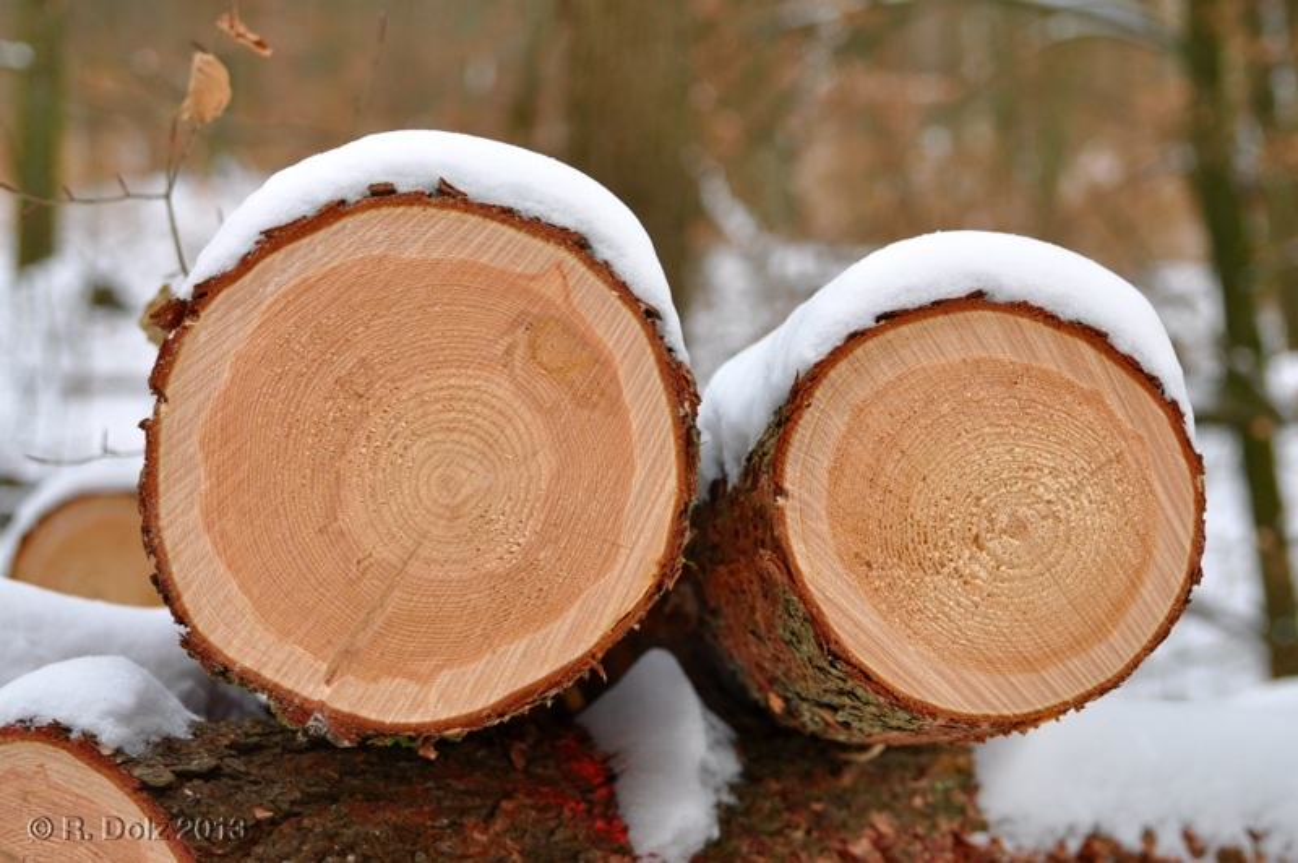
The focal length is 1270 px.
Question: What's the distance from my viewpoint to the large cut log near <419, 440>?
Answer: Along the camera's viewing axis, the large cut log near <419, 440> is 76.4 cm out.

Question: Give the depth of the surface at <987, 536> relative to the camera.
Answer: The distance from the camera to the surface at <987, 536> comes out to 78.8 cm.

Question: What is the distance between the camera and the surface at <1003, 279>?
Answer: From where the picture was taken, the surface at <1003, 279> is about 78.5 cm away.

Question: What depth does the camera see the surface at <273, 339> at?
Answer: In camera coordinates, the surface at <273, 339> has a depth of 75.0 cm.

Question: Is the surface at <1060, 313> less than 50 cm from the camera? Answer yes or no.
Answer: No.

